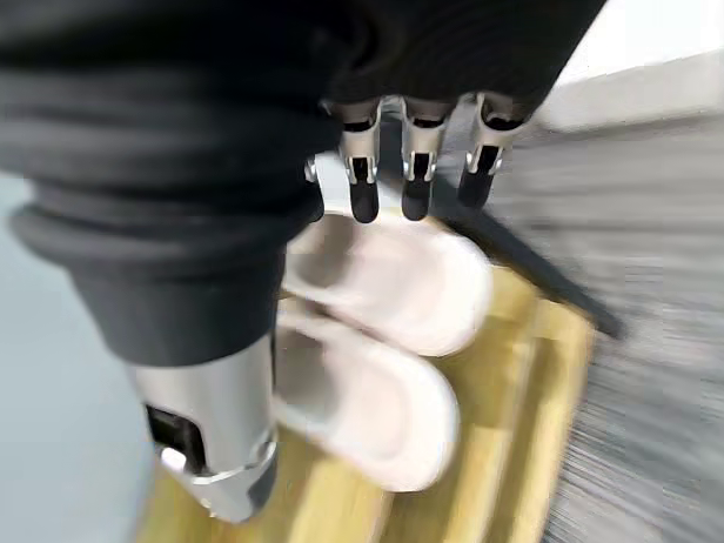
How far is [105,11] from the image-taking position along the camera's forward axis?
0.104 feet

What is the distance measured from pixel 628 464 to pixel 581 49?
2.086 feet

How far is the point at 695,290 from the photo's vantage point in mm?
553

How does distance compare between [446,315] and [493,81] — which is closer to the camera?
[493,81]

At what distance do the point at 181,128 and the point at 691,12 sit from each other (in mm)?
756

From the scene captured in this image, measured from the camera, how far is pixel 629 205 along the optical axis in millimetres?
641

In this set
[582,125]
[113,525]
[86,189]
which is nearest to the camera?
[86,189]

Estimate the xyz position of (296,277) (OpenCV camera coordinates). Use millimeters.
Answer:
(-60, 6, 335)

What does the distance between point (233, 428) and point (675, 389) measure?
672 mm

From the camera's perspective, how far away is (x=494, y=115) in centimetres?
9.7

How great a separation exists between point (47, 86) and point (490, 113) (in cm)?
8.9

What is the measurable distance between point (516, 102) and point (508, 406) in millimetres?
386

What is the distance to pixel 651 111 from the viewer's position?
640 millimetres

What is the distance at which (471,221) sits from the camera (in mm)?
272

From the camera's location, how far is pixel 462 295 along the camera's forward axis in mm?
269

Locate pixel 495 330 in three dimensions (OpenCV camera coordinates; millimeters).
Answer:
(151, 68, 429)

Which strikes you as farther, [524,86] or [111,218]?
[524,86]

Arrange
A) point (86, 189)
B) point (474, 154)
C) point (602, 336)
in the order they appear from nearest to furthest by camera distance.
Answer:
1. point (86, 189)
2. point (474, 154)
3. point (602, 336)

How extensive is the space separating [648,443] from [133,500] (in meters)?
0.658

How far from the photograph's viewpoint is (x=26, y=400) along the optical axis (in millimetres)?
281

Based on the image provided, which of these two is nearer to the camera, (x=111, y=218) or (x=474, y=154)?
(x=111, y=218)

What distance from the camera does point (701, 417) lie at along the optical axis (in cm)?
50.8

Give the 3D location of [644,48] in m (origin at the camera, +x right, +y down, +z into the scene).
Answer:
(0.401, -0.316, 0.562)
